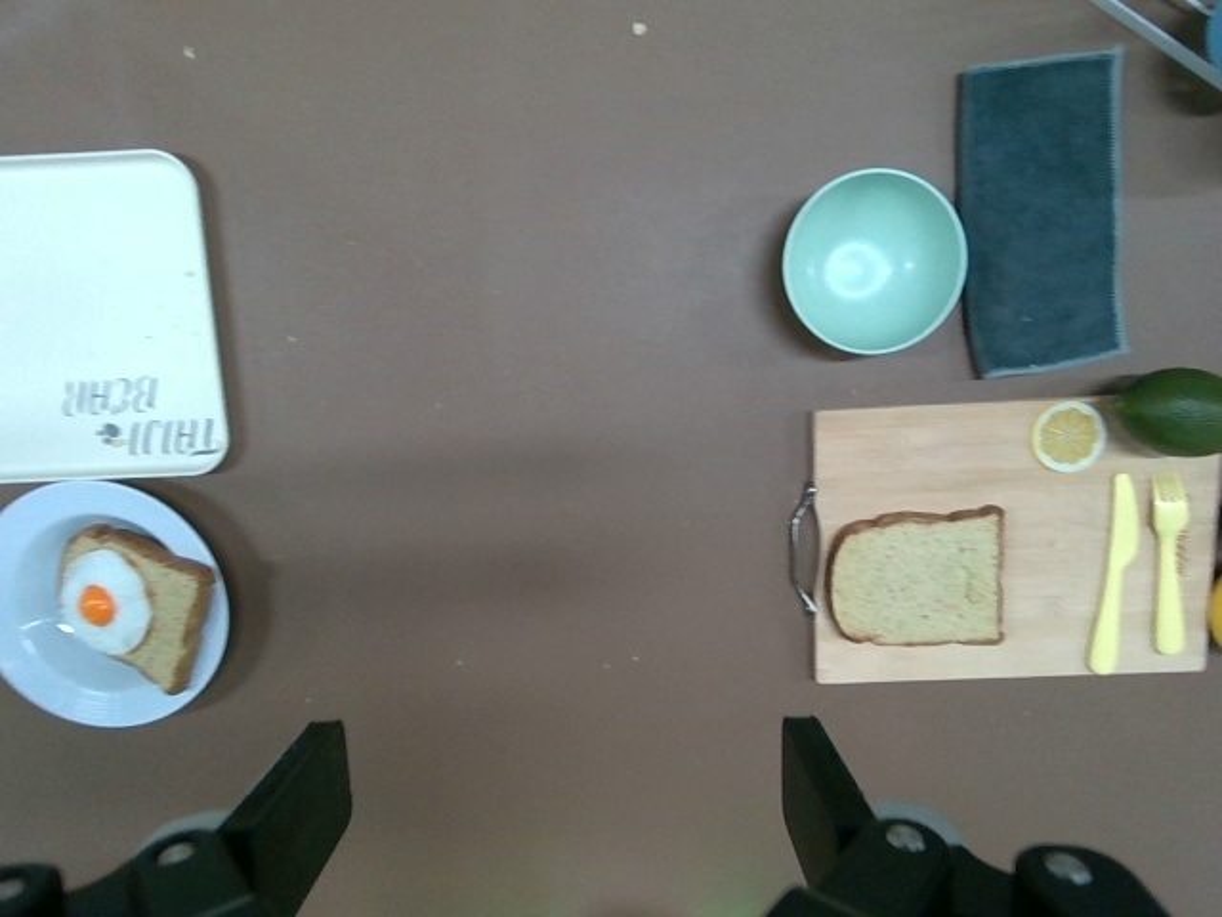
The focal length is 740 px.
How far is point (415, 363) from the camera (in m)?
0.616
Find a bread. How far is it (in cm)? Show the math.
Position in the image: (913, 577)
Endpoints: (829, 575), (999, 575)
Span in pixels = 999 - 829 = 170 px
True span ~ 14.3 cm
Depth = focal length * true span / span in pixels = 740 * 14.3 / 170 = 62.2 cm
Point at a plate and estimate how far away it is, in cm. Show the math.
Position in the image: (83, 686)
Endpoints: (114, 484), (114, 726)
Span in pixels = 726 - 484 = 242 px
True span ~ 21.5 cm
Depth = focal length * true span / span in pixels = 740 * 21.5 / 242 = 65.7 cm
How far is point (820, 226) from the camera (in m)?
0.566
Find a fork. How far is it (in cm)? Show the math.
Position in the image: (1169, 488)
Endpoints: (1169, 472), (1174, 654)
Span in pixels = sqrt((1174 - 1169)**2 + (654 - 472)**2) = 182 px
True span ~ 15.6 cm
Depth = focal length * true span / span in pixels = 740 * 15.6 / 182 = 63.4 cm
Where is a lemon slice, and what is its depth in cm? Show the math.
Position in the image: (1072, 430)
Endpoints: (1032, 436), (1106, 436)
Span in pixels = 1106 - 1032 = 74 px
True span ~ 6.0 cm
Depth = focal length * true span / span in pixels = 740 * 6.0 / 74 = 60.0 cm
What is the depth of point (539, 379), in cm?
61.4
